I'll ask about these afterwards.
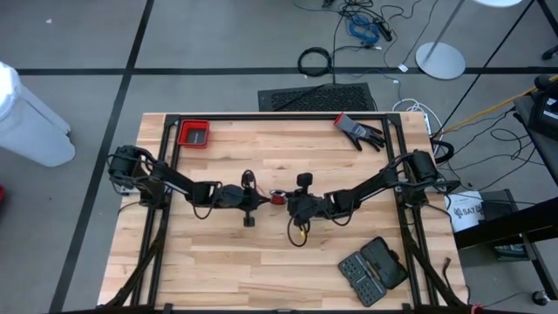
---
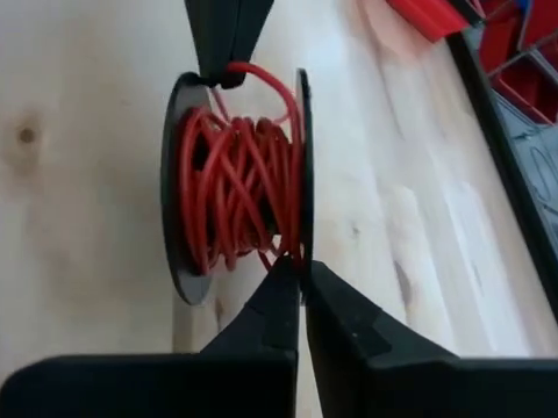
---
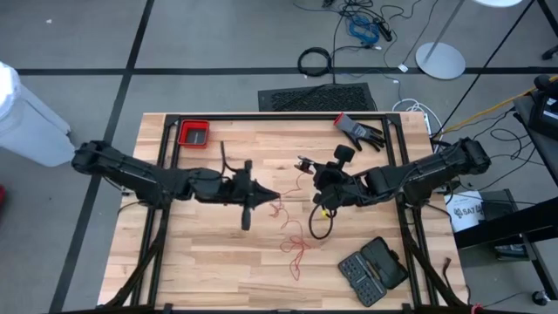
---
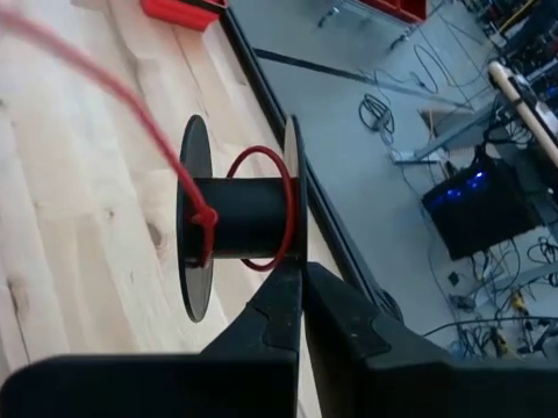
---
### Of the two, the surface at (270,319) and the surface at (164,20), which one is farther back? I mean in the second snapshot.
the surface at (164,20)

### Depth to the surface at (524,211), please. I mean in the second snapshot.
38 cm

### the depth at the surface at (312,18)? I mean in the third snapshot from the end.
27 cm

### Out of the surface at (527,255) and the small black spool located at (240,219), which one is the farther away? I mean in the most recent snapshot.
the surface at (527,255)

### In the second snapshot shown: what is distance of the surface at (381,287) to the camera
20 cm

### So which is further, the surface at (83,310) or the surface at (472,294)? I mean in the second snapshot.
the surface at (472,294)

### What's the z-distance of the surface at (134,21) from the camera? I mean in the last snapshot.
47 cm

